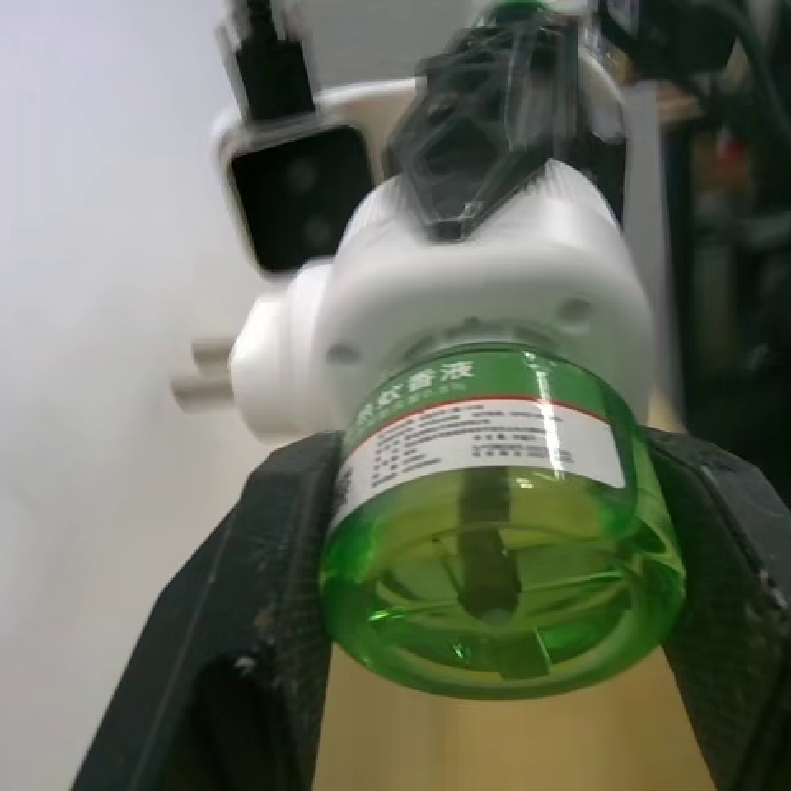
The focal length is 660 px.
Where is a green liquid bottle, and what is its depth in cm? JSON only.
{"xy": [495, 523], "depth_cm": 6.4}
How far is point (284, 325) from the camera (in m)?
0.112
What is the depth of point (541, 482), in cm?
6.5
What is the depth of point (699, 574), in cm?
7.0
